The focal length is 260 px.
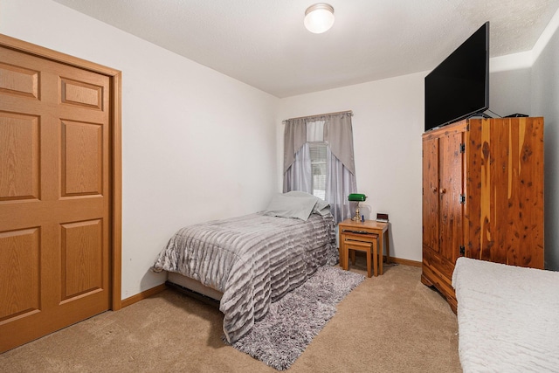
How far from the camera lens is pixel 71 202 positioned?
216 centimetres

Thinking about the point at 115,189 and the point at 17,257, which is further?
the point at 115,189

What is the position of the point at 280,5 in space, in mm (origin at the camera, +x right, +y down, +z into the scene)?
(10, -1396, 2018)

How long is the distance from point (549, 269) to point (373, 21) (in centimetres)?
268

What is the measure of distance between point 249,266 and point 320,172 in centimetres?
245

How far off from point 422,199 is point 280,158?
2.33 meters

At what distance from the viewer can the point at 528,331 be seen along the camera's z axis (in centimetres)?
93

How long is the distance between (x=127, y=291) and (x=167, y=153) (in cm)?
142

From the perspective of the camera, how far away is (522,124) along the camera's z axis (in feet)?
6.69

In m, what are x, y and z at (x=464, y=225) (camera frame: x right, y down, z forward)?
(1.55, 0.33, 2.19)

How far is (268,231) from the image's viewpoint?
268cm

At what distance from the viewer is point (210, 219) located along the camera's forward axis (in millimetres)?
3314

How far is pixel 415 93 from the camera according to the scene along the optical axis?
3422 mm

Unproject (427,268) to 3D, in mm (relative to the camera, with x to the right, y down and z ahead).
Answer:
(1606, 891, 2834)

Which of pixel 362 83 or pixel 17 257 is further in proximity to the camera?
pixel 362 83

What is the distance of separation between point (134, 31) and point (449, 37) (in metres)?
3.00

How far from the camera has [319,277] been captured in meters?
3.07

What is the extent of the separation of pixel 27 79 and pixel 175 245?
177 cm

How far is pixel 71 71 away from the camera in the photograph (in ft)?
7.01

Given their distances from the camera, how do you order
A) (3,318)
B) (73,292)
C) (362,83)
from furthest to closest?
(362,83) > (73,292) > (3,318)

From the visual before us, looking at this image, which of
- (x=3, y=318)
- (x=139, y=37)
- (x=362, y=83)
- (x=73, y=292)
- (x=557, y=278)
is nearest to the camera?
(x=557, y=278)

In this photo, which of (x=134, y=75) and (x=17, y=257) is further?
(x=134, y=75)

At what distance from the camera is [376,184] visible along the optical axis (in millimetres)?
3744
